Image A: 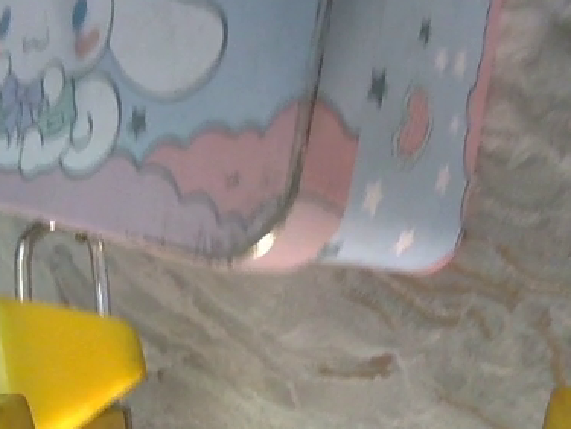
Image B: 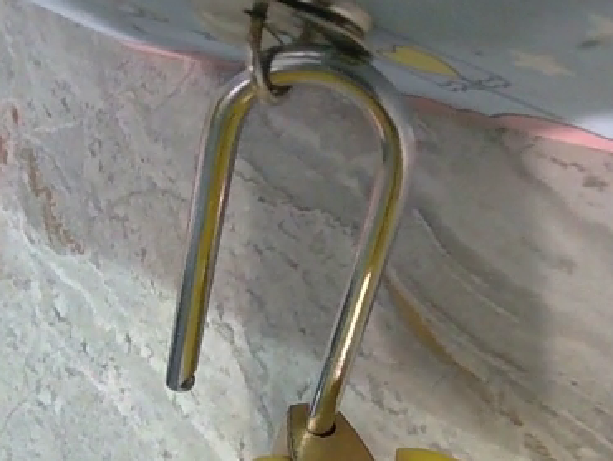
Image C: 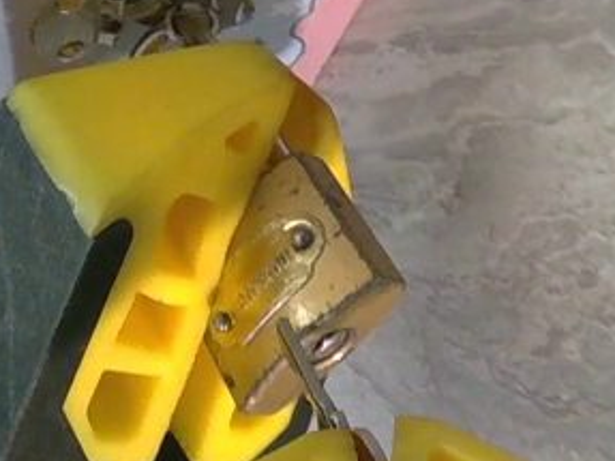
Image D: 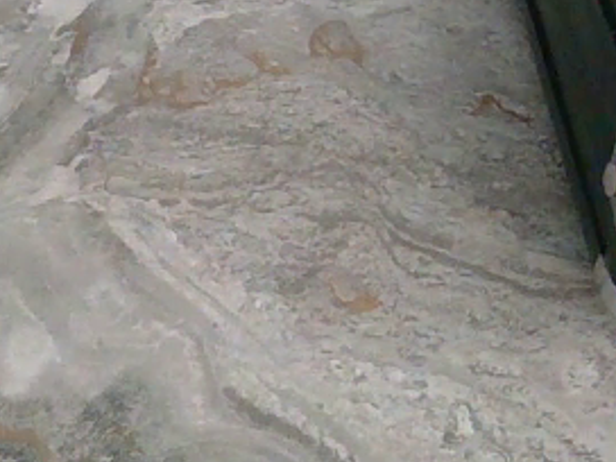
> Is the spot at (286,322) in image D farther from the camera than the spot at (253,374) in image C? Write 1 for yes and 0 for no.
1
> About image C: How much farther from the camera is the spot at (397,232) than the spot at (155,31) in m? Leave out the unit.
0.050
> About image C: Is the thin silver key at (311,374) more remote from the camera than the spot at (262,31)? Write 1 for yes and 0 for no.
0
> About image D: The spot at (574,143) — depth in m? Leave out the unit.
0.185
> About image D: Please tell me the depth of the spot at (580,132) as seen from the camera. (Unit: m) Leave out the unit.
0.179
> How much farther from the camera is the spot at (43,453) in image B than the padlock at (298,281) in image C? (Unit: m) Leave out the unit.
0.033
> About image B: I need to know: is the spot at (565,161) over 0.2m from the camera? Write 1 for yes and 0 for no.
0
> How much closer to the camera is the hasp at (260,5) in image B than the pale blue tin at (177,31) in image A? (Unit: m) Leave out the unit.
0.039
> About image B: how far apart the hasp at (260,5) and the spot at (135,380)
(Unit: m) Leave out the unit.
0.094
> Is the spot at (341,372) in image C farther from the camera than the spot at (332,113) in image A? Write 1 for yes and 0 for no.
1
